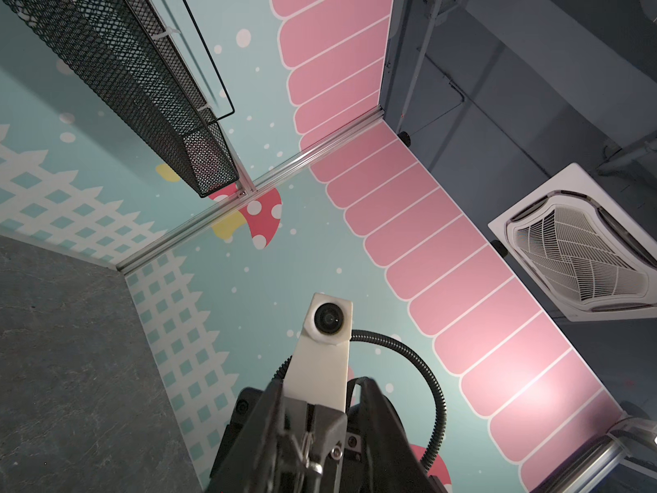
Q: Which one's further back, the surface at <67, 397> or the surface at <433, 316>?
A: The surface at <433, 316>.
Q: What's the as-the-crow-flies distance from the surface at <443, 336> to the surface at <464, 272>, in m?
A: About 0.176 m.
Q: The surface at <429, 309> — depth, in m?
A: About 0.763 m.
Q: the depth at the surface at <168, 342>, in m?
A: About 0.761 m.
